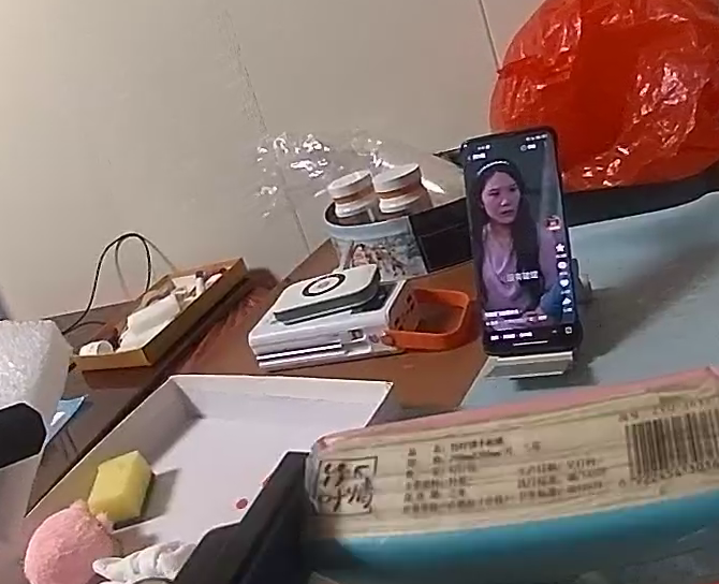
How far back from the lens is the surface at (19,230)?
146.4 centimeters.

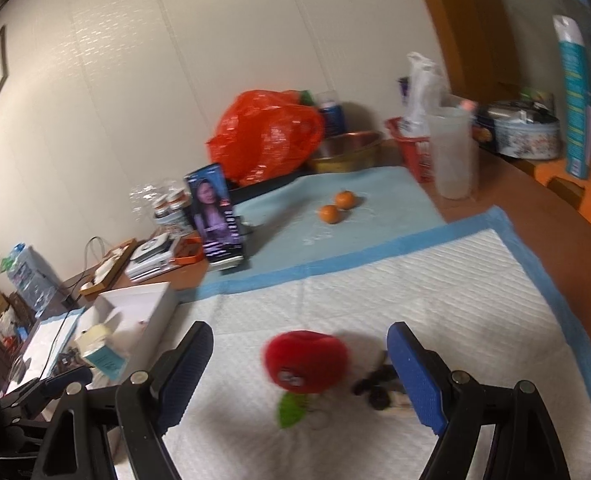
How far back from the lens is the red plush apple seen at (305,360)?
17.4 centimeters.

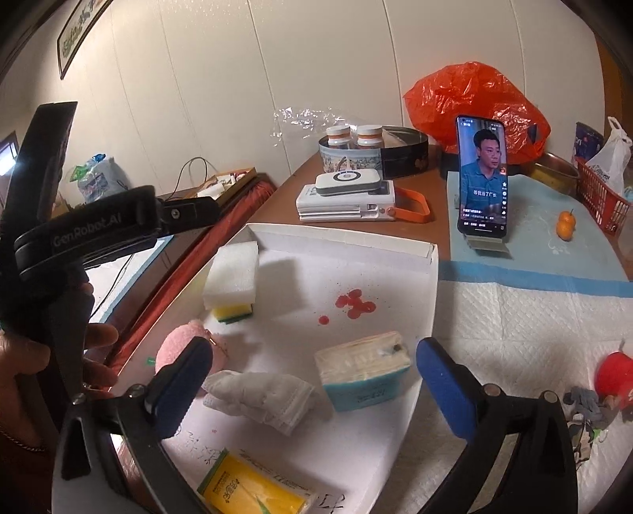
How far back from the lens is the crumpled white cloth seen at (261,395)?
15.4 centimeters.

